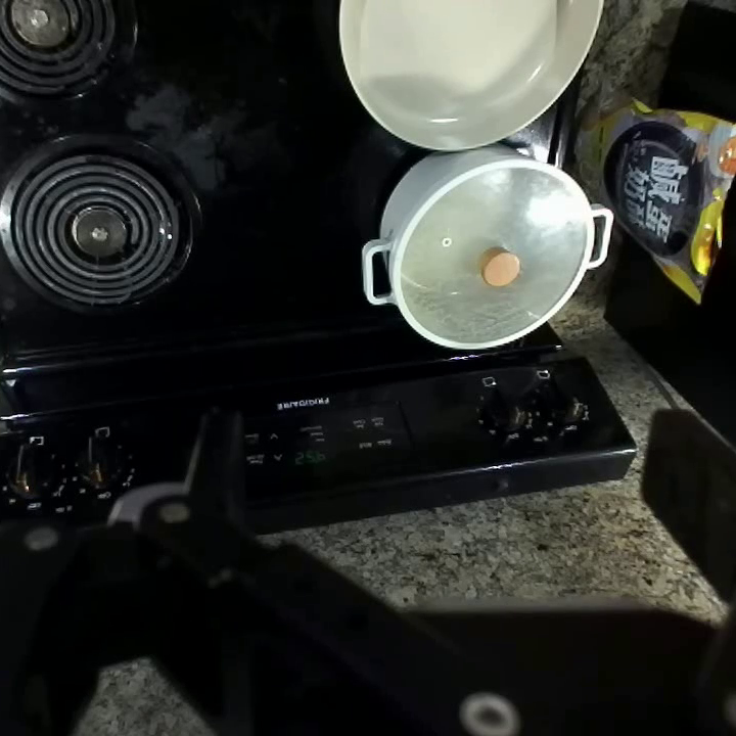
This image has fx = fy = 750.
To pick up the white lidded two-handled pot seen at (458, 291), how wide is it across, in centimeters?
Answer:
Roughly 24.4 cm.
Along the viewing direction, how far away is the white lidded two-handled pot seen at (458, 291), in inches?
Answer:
Roughly 34.7 in.
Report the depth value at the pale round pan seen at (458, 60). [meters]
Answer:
Roughly 0.818 m.
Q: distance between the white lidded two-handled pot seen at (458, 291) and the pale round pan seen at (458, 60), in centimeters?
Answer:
Roughly 25.4 cm.
